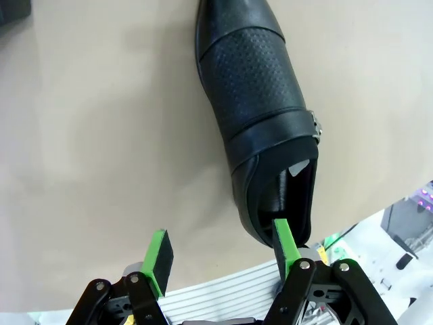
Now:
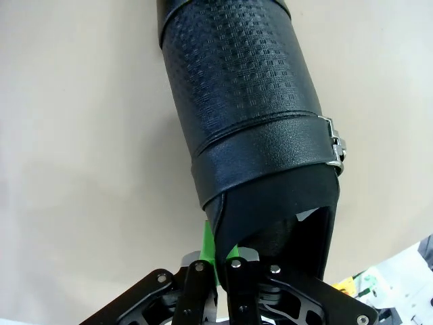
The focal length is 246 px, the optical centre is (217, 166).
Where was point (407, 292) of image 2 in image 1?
[374, 259]
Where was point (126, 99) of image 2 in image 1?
[170, 95]
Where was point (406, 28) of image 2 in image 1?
[366, 46]
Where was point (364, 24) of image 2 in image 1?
[334, 46]
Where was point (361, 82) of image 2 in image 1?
[330, 87]
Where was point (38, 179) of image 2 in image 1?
[82, 160]
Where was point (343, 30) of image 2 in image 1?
[319, 50]
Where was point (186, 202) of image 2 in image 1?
[207, 174]
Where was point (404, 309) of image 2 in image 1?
[374, 274]
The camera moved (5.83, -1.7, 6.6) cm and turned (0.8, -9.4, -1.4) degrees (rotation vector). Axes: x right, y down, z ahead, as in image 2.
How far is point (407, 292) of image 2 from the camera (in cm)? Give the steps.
Match in image 1: (374, 259)
Lens distortion: too large to triangulate
Estimated depth ≈ 34.8 cm
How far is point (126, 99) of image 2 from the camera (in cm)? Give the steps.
Match in image 1: (170, 95)
Lens distortion: too large to triangulate
Estimated depth ≈ 16.3 cm
